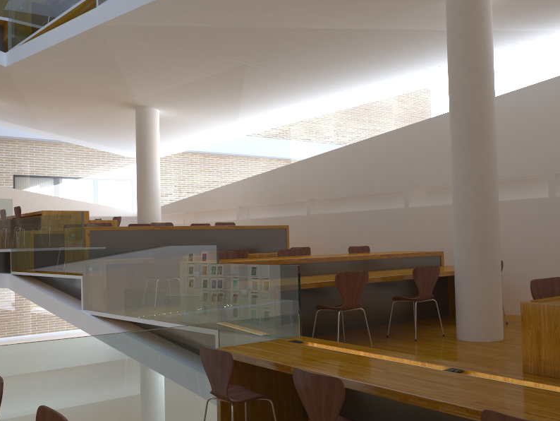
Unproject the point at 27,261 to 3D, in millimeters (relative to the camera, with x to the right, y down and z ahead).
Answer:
(-3661, 735, 9210)

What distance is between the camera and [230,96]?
33.8 ft

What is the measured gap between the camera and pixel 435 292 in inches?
292

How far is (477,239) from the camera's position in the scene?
18.6 ft

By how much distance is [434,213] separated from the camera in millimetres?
8398

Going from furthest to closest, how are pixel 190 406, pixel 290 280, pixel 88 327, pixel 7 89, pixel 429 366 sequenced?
1. pixel 7 89
2. pixel 88 327
3. pixel 290 280
4. pixel 190 406
5. pixel 429 366

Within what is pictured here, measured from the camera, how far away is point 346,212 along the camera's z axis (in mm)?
9803

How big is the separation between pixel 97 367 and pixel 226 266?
1781 millimetres

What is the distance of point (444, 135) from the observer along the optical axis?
27.1ft

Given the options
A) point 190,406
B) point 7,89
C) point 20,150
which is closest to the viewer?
point 190,406

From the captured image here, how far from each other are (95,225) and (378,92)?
4598 mm

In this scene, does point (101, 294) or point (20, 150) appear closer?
point (101, 294)

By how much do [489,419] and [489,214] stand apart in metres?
3.64

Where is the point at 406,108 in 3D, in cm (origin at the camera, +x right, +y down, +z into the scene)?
(183, -147, 898)

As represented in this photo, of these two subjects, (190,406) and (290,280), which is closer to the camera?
(190,406)

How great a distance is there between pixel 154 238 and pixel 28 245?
212 centimetres

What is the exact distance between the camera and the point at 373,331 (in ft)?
21.1

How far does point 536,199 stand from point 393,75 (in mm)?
2770

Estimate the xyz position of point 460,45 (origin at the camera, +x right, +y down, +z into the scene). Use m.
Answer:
(1.68, -1.53, 5.80)

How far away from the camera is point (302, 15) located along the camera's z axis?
6748 millimetres

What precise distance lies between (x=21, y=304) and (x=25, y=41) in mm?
7058

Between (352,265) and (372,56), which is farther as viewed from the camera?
(372,56)

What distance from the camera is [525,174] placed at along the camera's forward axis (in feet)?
24.0
